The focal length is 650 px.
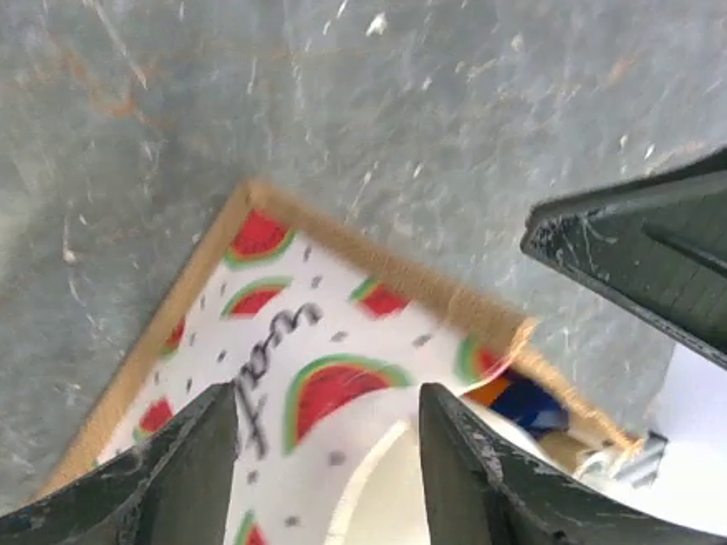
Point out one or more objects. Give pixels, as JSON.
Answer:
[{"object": "orange bottle", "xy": [510, 396]}]

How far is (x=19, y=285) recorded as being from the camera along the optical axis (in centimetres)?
23.5

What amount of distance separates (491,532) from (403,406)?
96 mm

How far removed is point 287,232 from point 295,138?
0.060 m

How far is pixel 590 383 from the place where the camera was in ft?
1.924

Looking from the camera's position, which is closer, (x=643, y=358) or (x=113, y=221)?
(x=113, y=221)

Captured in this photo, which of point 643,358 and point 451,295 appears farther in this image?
point 643,358

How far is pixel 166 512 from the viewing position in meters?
0.083

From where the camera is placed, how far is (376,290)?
21.8 centimetres

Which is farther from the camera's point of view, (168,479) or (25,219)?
(25,219)

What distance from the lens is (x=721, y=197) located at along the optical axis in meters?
0.190

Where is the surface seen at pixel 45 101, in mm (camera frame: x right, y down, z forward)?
(-113, -60, 226)

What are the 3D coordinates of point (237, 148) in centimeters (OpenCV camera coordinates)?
(-5.5, -5.4, 28.3)

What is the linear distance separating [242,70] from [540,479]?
230 millimetres

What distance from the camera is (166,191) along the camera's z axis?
0.872ft

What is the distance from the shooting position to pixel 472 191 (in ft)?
1.308

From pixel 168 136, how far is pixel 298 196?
0.238ft

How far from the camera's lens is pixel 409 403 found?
175 millimetres
